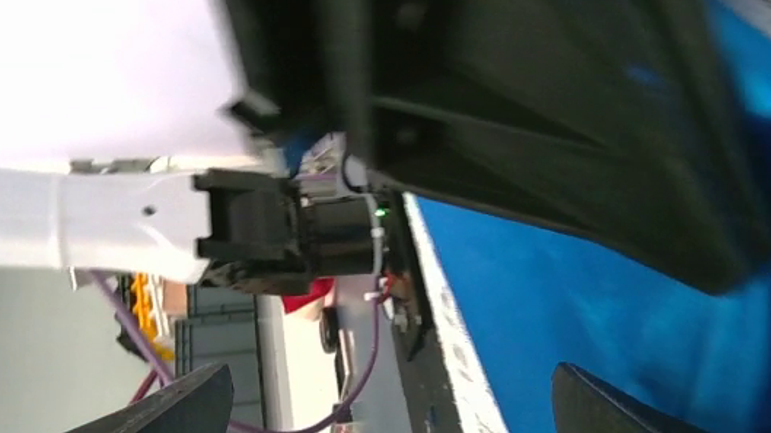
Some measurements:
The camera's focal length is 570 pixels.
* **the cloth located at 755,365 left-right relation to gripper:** Right
